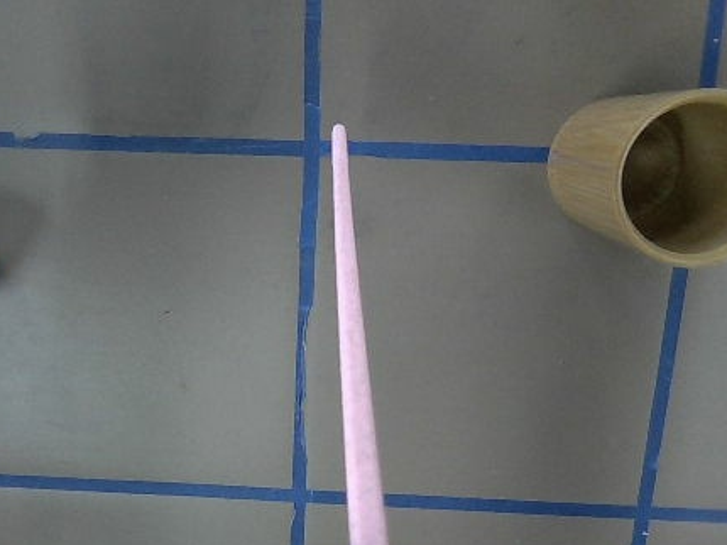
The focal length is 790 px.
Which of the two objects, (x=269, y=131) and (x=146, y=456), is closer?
(x=269, y=131)

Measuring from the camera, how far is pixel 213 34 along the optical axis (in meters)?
0.490

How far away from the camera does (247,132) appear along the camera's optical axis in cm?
50.1

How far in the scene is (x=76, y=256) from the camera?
514mm

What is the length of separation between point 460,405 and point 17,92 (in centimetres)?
35.4

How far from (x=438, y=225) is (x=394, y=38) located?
0.118m

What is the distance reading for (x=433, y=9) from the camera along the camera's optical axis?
19.26 inches

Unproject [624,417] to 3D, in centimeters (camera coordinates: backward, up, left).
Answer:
(-53.9, -9.8, -17.6)

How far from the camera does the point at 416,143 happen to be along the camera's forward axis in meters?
0.504

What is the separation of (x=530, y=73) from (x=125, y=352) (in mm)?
318

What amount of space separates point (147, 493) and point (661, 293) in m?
0.376

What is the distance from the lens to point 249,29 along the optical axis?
1.606 ft

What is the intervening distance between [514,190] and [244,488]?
275mm

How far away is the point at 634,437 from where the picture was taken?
54.2cm

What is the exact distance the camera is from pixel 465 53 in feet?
1.621

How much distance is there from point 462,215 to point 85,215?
0.805 feet

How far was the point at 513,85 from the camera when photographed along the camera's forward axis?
0.498 metres

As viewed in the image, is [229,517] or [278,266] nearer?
[278,266]

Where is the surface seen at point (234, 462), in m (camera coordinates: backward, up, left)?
(-0.542, -0.134, 0.091)

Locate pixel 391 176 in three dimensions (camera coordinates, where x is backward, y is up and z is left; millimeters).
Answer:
(-507, 60, -17)

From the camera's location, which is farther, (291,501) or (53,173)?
(291,501)
